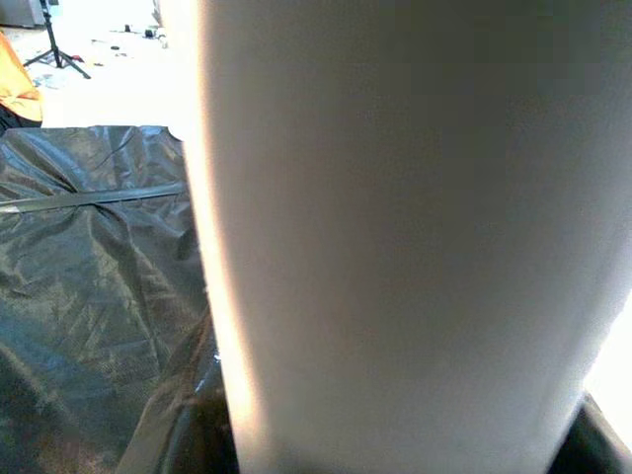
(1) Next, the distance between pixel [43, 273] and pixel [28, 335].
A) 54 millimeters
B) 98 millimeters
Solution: A
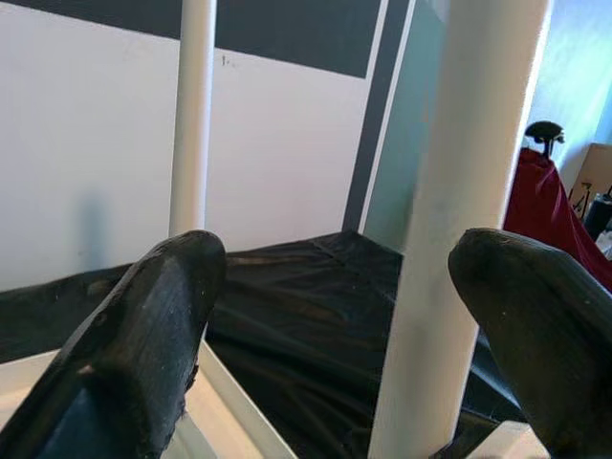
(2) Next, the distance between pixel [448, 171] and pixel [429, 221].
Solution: 16 millimeters
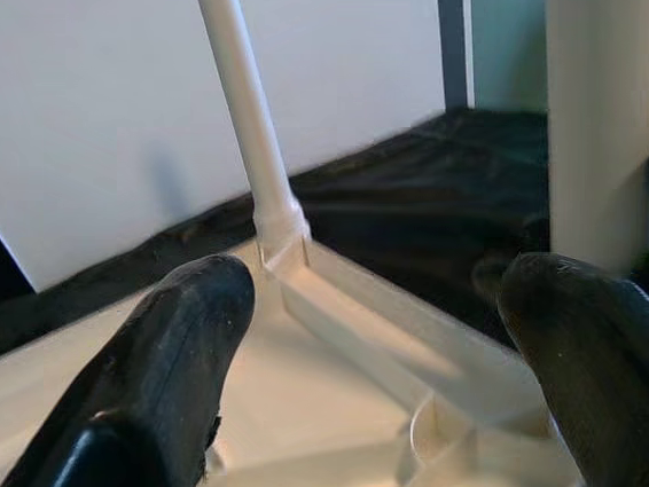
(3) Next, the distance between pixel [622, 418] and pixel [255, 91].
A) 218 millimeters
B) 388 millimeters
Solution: B
